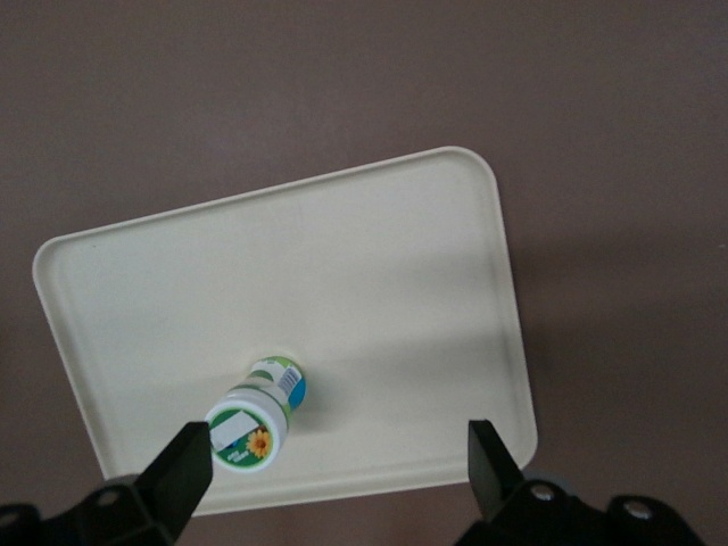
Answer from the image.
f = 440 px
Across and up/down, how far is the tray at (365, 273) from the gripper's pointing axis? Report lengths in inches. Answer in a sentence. Aligning the claw with the tray at (365, 273) in the gripper frame takes 0.2 in right and 1.1 in up.
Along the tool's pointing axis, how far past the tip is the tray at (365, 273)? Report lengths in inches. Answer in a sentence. Along the gripper's pointing direction, the tray at (365, 273) lies ahead of the fingertips by 7.6 in.
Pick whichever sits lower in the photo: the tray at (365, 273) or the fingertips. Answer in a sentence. In the photo, the fingertips appear lower than the tray at (365, 273).
